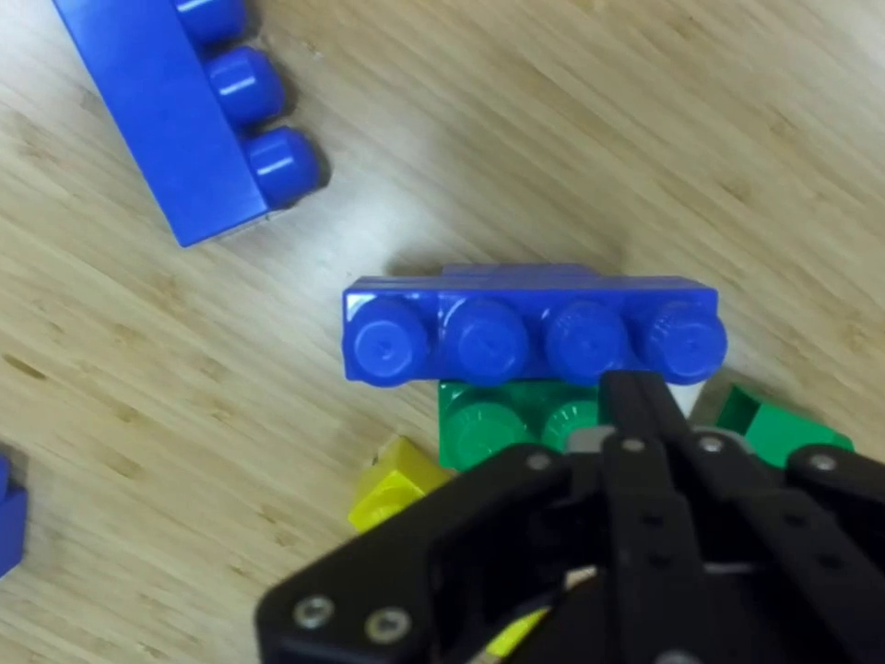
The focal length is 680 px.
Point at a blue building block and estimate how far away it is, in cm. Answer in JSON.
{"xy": [189, 98], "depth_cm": 24.3}
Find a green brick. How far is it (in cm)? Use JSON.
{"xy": [492, 418], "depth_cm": 21.2}
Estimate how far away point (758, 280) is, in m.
0.308
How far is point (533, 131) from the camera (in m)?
0.286
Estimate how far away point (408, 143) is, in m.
0.283
